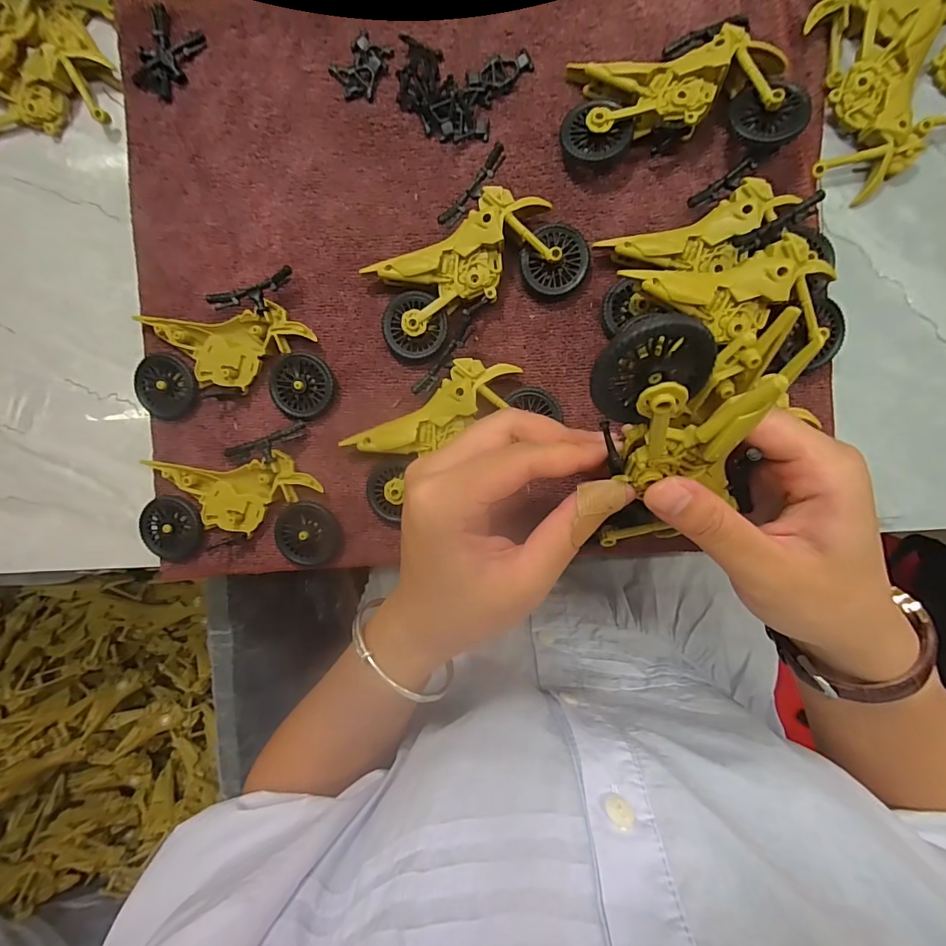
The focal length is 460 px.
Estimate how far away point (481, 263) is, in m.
0.24
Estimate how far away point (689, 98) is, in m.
0.22
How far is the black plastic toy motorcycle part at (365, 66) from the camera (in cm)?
25.7
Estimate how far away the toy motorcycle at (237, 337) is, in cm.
26.5
